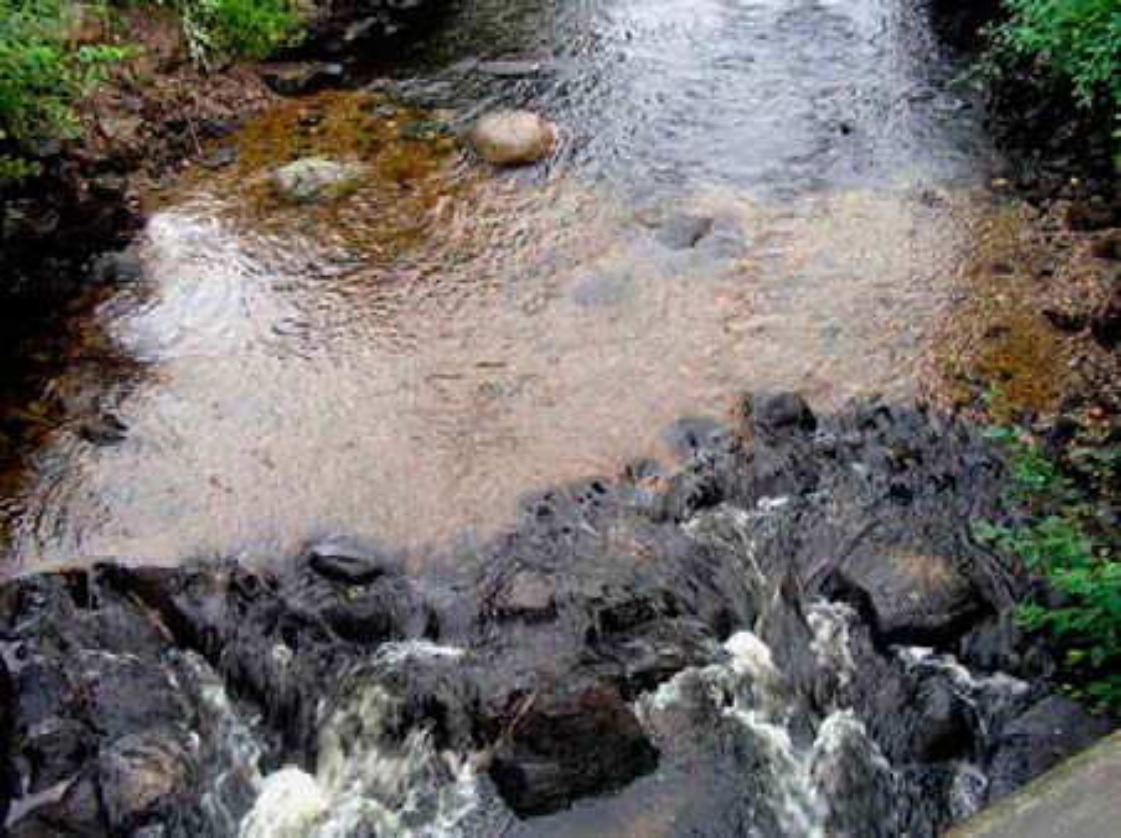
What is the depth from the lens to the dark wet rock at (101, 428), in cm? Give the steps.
Edges: (78, 437), (125, 422)
Physical size across the line of sight ≈ 33.3 cm
Size in pixels = sqrt((125 - 78)^2 + (437 - 422)^2) = 49 px
Focal length ≈ 1190 px
Distance = focal length * physical size / size in pixels = 1190 * 33.3 / 49 = 808.7 cm
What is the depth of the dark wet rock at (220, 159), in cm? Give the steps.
Edges: (200, 161), (236, 154)
Physical size across the line of sight ≈ 33.8 cm
Size in pixels = sqrt((236 - 200)^2 + (161 - 154)^2) = 37 px
Distance = focal length * physical size / size in pixels = 1190 * 33.8 / 37 = 1087.1 cm
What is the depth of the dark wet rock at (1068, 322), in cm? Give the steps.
Edges: (1041, 313), (1088, 322)
Physical size across the line of sight ≈ 33.5 cm
Size in pixels = sqrt((1088 - 1041)^2 + (322 - 313)^2) = 48 px
Distance = focal length * physical size / size in pixels = 1190 * 33.5 / 48 = 830.5 cm
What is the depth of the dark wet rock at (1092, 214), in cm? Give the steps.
Edges: (1064, 215), (1120, 215)
Physical size across the line of sight ≈ 44.1 cm
Size in pixels = 1120 - 1064 = 56 px
Distance = focal length * physical size / size in pixels = 1190 * 44.1 / 56 = 937.1 cm
